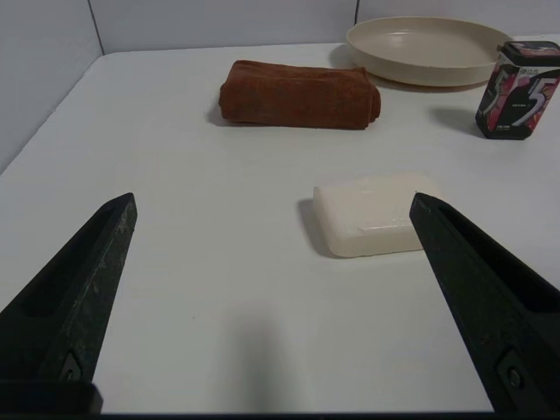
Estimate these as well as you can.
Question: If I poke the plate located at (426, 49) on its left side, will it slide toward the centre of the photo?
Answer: No.

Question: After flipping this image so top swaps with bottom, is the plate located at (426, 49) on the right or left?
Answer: Right.

